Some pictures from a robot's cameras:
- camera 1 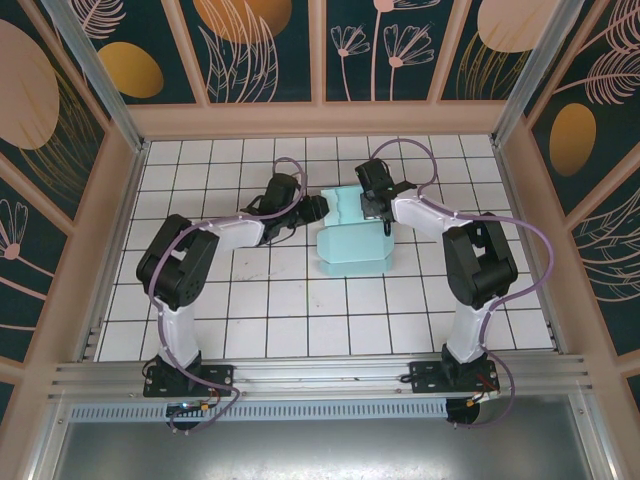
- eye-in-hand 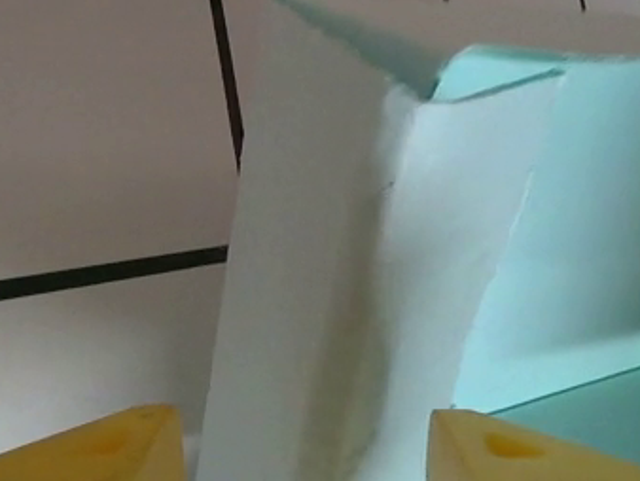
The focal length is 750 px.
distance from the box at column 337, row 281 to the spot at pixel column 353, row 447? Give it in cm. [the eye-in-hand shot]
About 2.6 centimeters.

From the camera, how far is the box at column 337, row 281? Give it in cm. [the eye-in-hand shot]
That's 9.2 centimeters.

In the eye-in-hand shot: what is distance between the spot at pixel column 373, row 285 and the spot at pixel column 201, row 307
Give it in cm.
9.0 centimeters or so.

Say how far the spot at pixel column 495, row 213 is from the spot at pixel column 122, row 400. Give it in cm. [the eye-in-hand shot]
Roughly 9.4 centimeters.

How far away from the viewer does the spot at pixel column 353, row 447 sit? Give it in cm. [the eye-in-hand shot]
About 10.3 centimeters from the camera.

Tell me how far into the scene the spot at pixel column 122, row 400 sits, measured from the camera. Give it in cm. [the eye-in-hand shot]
Estimated at 15.8 centimeters.

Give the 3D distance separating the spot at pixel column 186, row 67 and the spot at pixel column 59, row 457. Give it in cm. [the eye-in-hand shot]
I get 12.0 centimeters.

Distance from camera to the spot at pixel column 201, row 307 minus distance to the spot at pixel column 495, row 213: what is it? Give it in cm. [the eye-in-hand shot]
Close to 7.2 centimeters.

